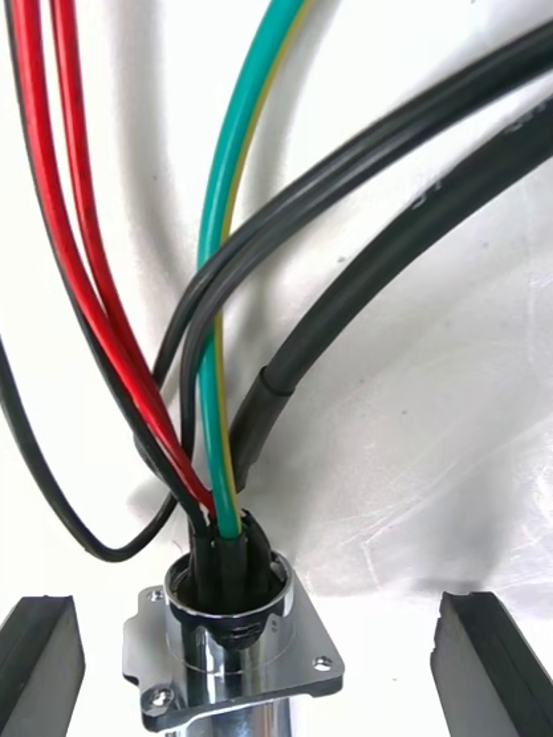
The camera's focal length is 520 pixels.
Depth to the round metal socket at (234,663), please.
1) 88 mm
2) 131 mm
1)
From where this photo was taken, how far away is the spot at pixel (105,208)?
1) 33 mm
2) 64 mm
2)
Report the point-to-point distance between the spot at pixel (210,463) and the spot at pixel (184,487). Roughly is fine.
6 mm
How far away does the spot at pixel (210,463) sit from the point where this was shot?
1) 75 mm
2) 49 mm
1)
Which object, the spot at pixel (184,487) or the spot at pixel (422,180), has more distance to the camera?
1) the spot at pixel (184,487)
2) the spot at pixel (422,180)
1)
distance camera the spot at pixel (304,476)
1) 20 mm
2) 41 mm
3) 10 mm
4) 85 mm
4)
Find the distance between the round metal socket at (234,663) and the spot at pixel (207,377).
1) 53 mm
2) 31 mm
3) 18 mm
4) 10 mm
1)
